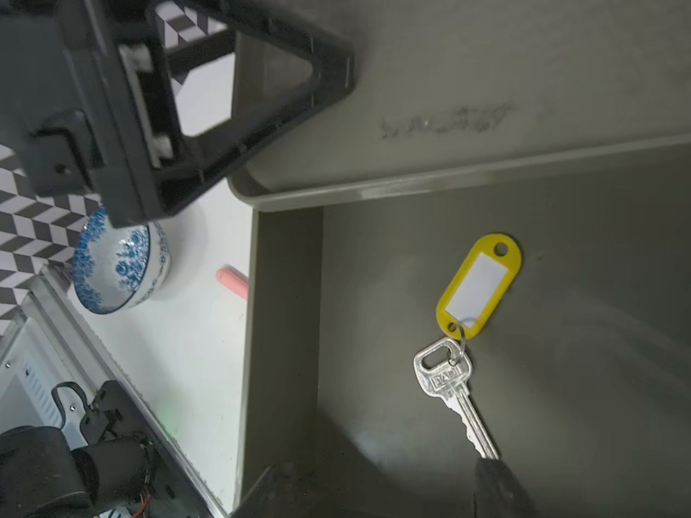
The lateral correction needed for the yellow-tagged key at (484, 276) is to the right.
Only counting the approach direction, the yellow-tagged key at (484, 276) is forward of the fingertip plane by 11.1 centimetres.
